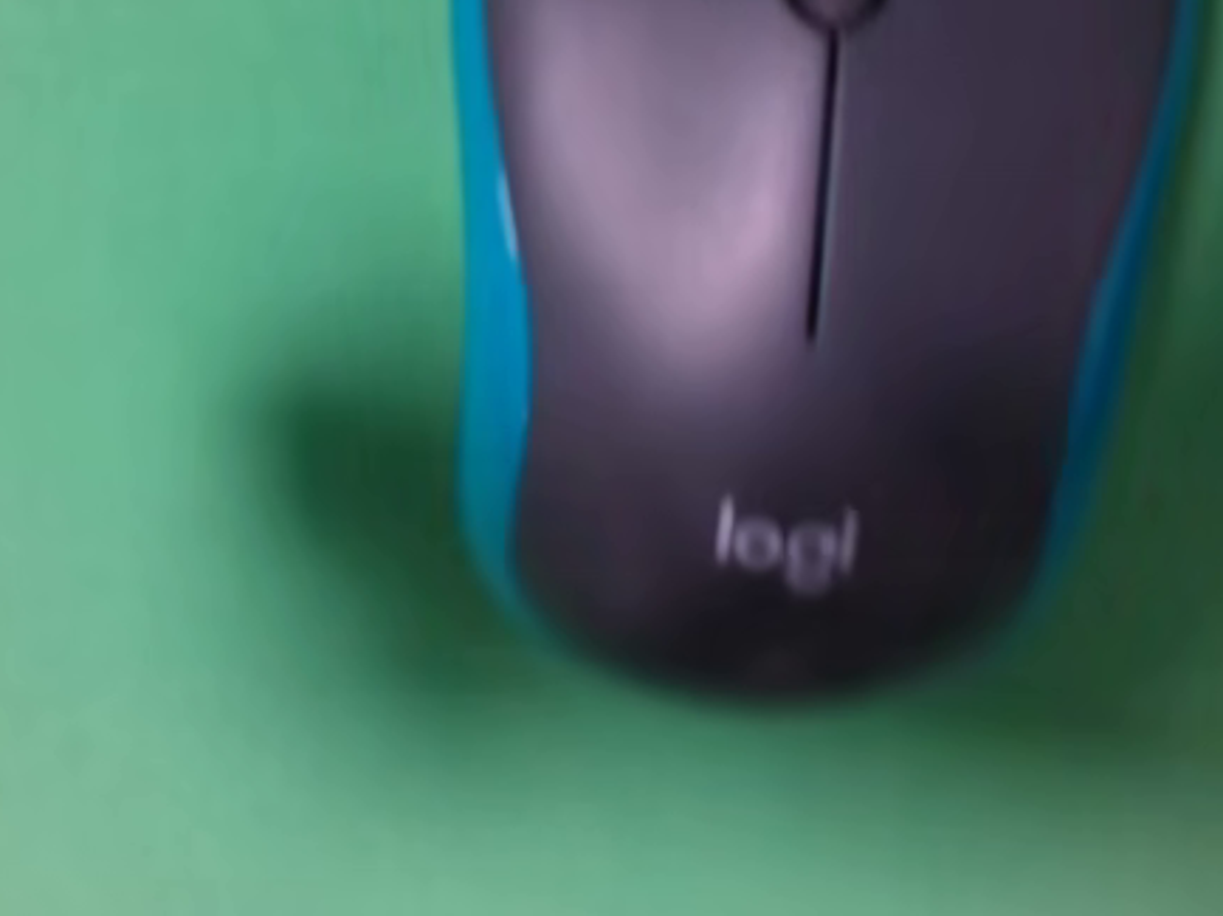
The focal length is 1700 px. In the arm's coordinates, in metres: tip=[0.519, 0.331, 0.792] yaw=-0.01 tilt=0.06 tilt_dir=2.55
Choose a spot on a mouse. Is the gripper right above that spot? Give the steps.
Mouse: pixel (824, 125)
Where the gripper would land: (572, 558)
Offset right in the image ≈ 0.018 m
Offset up in the image ≈ 0.035 m
Image right, in the arm's axes = (cos(yaw), sin(yaw)) = (cos(-0.01), sin(-0.01)) = (1.000, -0.010)
Image up, in the arm's axes = (-sin(yaw), cos(yaw)) = (0.010, 1.000)
Move = offset right × image right + offset up × image up = 0.018 × (1.000, -0.010) + 0.035 × (0.010, 1.000) = (0.018, 0.035) m
Target = tip + move = (0.519, 0.331) + (0.018, 0.035) = (0.537, 0.366) m
Distance to move = √(0.018² + 0.035²) = 0.039 m
Lined up (within 0.02 m)? 0.039 ≥ 0.02, so no
